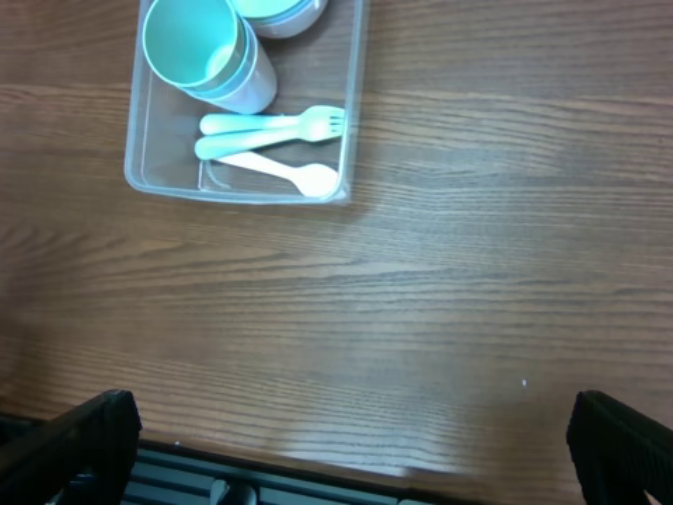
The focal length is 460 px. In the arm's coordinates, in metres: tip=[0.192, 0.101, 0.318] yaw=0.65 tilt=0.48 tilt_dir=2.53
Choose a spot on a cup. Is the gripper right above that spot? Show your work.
Cup: at (205, 55)
Where the gripper would land: (404, 300)
Offset right in the image ≈ -0.165 m
Offset up in the image ≈ 0.209 m
Image right, in the arm's axes = (cos(yaw), sin(yaw)) = (cos(0.65), sin(0.65)) = (0.796, 0.605)
Image up, in the arm's axes = (-sin(yaw), cos(yaw)) = (-0.605, 0.796)
Move = offset right × image right + offset up × image up = -0.165 × (0.796, 0.605) + 0.209 × (-0.605, 0.796) = (-0.258, 0.067) m
Target = tip + move = (0.192, 0.101) + (-0.258, 0.067) = (-0.066, 0.168) m
Length of the move = √((-0.258)² + 0.067²) = 0.267 m
Lined up (within 0.02 m)? 0.267 ≥ 0.02, so no
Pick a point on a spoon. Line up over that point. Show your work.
Spoon: at (314, 177)
Where the gripper would land: (404, 300)
Offset right in the image ≈ -0.083 m
Offset up in the image ≈ 0.114 m
Image right, in the arm's axes = (cos(yaw), sin(yaw)) = (cos(0.65), sin(0.65)) = (0.796, 0.605)
Image up, in the arm's axes = (-sin(yaw), cos(yaw)) = (-0.605, 0.796)
Move = offset right × image right + offset up × image up = -0.083 × (0.796, 0.605) + 0.114 × (-0.605, 0.796) = (-0.135, 0.041) m
Target = tip + move = (0.192, 0.101) + (-0.135, 0.041) = (0.057, 0.142) m
Length of the move = √((-0.135)² + 0.041²) = 0.141 m
Lined up before the move (within 0.02 m)? 0.141 ≥ 0.02, so no
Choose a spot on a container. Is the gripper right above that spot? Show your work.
Container: at (317, 61)
Where the gripper would land: (404, 300)
Offset right in the image ≈ -0.084 m
Offset up in the image ≈ 0.232 m
Image right, in the arm's axes = (cos(yaw), sin(yaw)) = (cos(0.65), sin(0.65)) = (0.796, 0.605)
Image up, in the arm's axes = (-sin(yaw), cos(yaw)) = (-0.605, 0.796)
Move = offset right × image right + offset up × image up = -0.084 × (0.796, 0.605) + 0.232 × (-0.605, 0.796) = (-0.207, 0.134) m
Target = tip + move = (0.192, 0.101) + (-0.207, 0.134) = (-0.015, 0.235) m
Length of the move = √((-0.207)² + 0.134²) = 0.247 m
Lined up (within 0.02 m)? 0.247 ≥ 0.02, so no
